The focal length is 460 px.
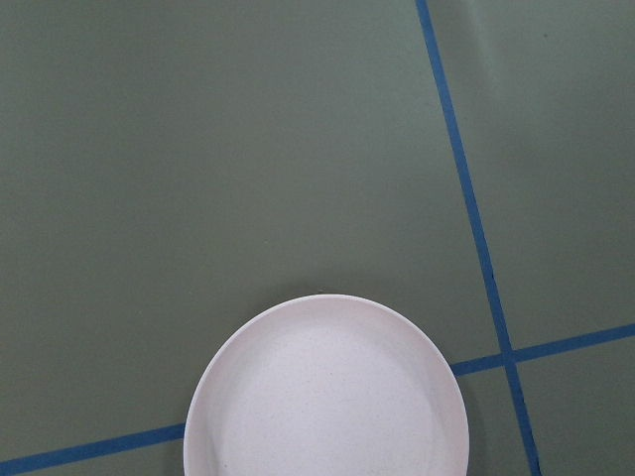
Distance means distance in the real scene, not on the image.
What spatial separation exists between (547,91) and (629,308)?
0.210 m

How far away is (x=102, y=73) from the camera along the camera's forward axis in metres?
0.369

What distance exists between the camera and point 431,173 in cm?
39.7

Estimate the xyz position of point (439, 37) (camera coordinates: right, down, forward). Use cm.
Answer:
(11.1, -18.6, 42.2)

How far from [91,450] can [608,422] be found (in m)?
0.405

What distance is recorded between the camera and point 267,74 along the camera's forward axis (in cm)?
39.0

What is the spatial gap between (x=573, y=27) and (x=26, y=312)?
54.1cm

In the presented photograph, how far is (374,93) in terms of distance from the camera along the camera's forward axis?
40.2cm

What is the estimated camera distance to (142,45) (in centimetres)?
37.8

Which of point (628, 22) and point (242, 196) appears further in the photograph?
point (628, 22)

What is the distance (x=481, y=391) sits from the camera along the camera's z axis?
370 millimetres

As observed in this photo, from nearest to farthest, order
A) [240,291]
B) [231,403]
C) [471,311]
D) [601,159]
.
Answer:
1. [231,403]
2. [240,291]
3. [471,311]
4. [601,159]

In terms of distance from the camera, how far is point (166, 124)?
1.211ft

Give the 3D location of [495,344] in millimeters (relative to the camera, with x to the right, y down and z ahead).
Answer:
(146, 86, 379)

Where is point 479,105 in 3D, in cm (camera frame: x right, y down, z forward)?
(14.6, -12.1, 41.6)

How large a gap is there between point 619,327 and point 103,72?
48.3 cm

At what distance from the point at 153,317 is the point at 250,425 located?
0.107 meters

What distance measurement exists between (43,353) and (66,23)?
0.856ft

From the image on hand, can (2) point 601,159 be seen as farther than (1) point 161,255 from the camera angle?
Yes

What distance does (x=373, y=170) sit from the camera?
1.277 ft

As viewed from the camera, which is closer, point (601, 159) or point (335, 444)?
point (335, 444)

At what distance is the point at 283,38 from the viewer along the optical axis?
1.306 feet

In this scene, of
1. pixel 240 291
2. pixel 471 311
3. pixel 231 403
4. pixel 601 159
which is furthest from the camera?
pixel 601 159
